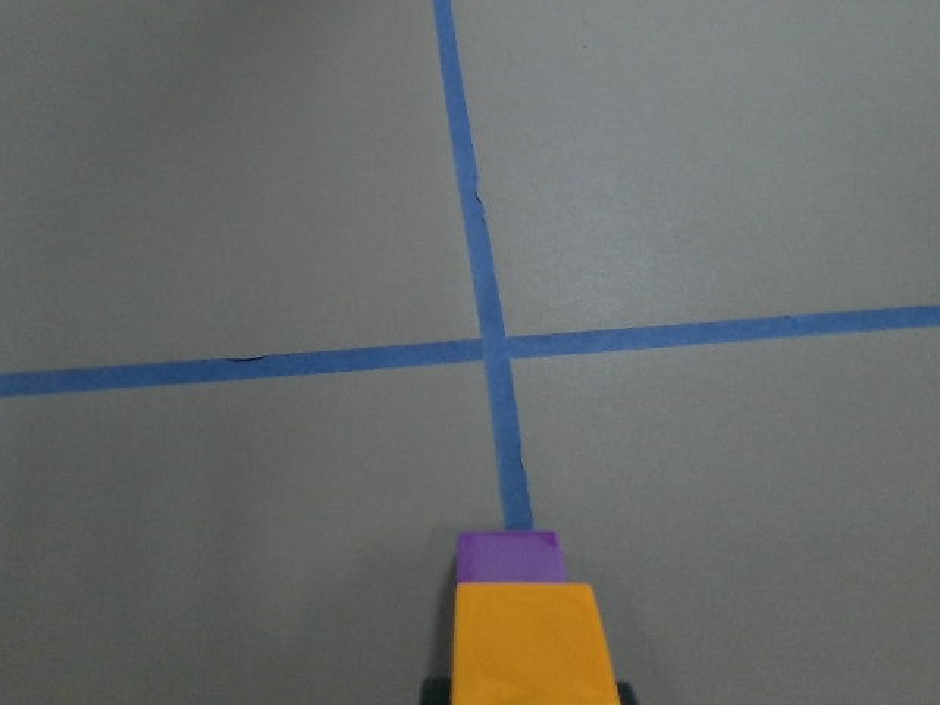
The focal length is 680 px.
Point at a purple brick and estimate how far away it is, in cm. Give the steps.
Pixel: (491, 557)
Edge pixels: (457, 555), (561, 555)
Size in the image = 561 - 457 = 104 px
True size ≈ 3.1 cm
Depth = focal length × true size / size in the image = 680 × 3.1 / 104 = 20.3 cm
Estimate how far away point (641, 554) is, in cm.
22.6
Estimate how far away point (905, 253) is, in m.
0.29
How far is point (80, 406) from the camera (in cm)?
25.1
